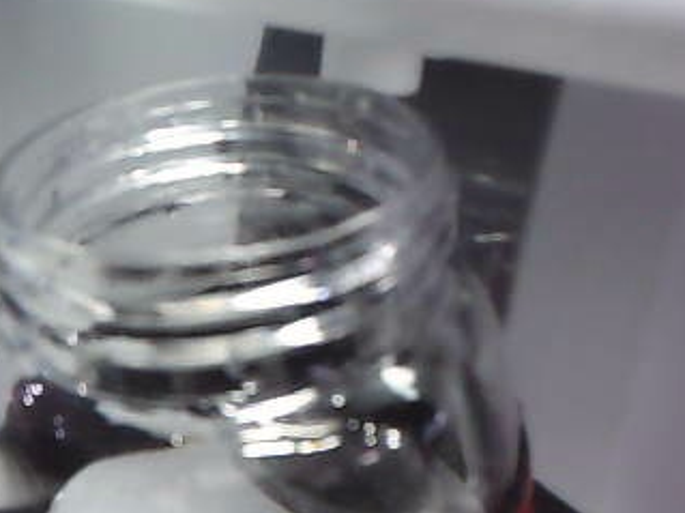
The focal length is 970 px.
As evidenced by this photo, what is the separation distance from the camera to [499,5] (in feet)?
0.289

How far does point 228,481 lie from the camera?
8.1 centimetres

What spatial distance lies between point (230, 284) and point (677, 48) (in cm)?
4.2

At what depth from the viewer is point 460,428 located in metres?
0.088

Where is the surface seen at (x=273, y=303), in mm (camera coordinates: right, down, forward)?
(-6, 4, 79)

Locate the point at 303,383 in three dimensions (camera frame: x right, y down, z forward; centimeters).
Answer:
(-0.3, 1.1, 8.2)

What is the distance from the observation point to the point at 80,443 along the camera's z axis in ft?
0.271

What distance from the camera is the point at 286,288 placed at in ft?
0.261

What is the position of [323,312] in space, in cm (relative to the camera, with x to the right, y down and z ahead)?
(-0.2, 0.5, 8.1)

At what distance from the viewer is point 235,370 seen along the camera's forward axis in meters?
0.081

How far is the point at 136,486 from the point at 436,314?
0.099ft

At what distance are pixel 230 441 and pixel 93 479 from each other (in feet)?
0.041

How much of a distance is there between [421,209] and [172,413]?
0.028m

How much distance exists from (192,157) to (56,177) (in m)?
0.014

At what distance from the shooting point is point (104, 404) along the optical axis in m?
0.082

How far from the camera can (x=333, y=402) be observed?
0.083m

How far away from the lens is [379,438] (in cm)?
8.4
